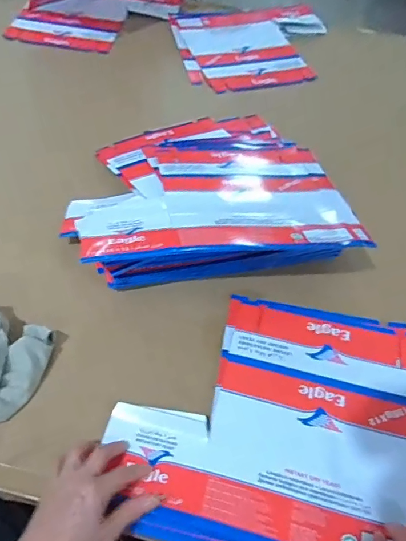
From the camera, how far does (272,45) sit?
106.4 cm

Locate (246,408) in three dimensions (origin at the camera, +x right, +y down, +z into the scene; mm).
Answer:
(50, 162, 488)

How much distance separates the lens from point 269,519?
1.341 feet

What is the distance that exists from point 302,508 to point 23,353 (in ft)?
1.148

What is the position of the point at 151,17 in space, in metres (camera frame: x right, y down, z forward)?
(-0.123, -0.570, 1.057)

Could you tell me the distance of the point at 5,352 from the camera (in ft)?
1.549

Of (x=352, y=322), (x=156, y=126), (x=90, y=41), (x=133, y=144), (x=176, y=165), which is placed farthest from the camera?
(x=90, y=41)

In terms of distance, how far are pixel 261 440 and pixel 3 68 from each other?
870 millimetres

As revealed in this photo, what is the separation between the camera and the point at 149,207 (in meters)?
0.605

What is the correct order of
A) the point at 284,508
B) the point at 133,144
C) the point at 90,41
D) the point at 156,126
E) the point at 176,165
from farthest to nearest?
1. the point at 90,41
2. the point at 156,126
3. the point at 133,144
4. the point at 176,165
5. the point at 284,508

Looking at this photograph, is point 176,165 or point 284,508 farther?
point 176,165

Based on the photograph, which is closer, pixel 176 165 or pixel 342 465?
pixel 342 465

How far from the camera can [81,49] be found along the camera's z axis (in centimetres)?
98.8

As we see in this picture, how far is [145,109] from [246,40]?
1.117 feet

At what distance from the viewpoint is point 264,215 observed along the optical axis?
1.947 ft

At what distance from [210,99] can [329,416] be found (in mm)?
664

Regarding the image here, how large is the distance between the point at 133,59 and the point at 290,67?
1.110 feet

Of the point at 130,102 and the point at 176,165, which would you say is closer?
the point at 176,165

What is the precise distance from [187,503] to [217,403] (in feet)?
0.385

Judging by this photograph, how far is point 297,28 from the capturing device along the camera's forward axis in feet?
3.646

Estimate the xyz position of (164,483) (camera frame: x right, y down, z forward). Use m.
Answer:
(-0.040, 0.223, 0.422)

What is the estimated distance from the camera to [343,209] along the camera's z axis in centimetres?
65.1

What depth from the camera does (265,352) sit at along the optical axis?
1.766ft
